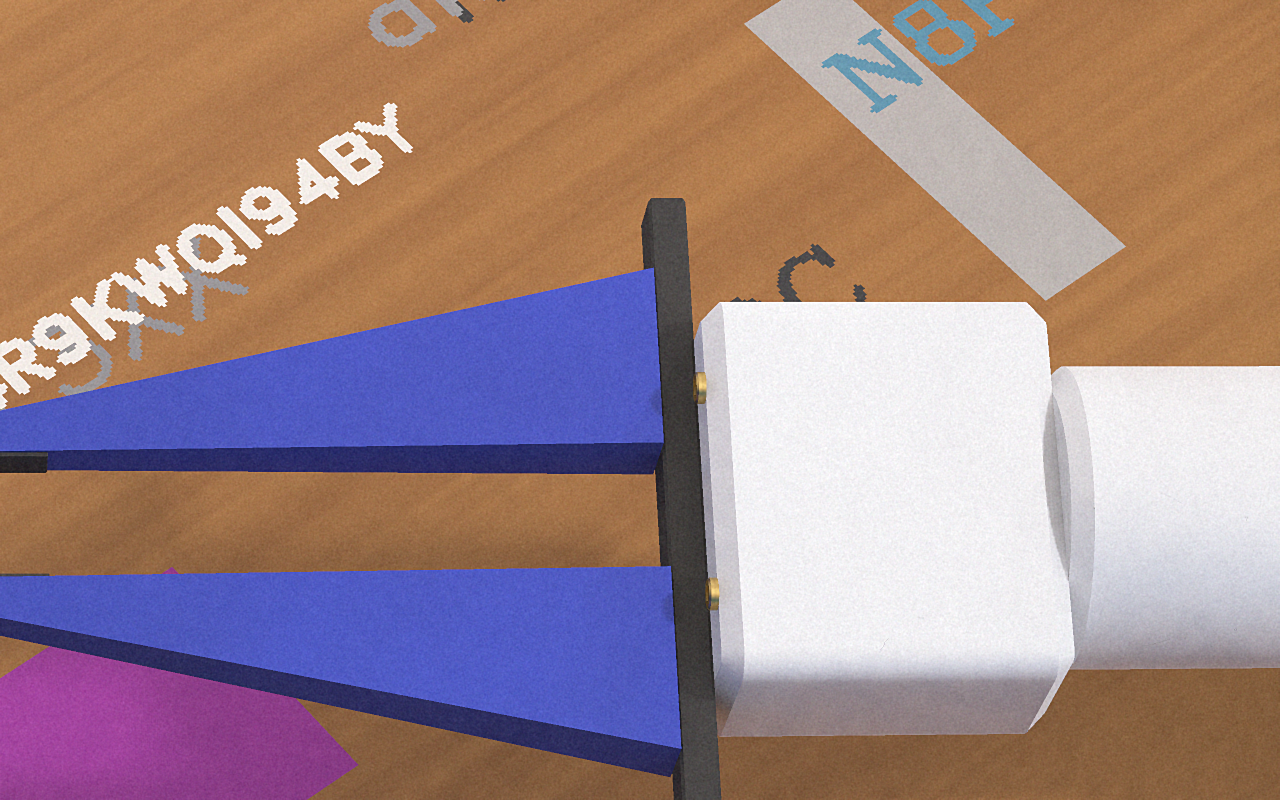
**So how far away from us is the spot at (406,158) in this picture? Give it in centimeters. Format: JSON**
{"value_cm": 101.5}

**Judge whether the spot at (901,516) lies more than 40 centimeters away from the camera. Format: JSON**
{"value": true}

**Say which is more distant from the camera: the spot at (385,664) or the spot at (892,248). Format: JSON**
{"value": "spot at (892,248)"}

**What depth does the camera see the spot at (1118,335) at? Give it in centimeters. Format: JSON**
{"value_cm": 99.1}

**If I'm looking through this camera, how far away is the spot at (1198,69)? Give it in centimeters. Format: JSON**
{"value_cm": 102.8}

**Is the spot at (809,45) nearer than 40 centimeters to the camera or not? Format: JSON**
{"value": false}

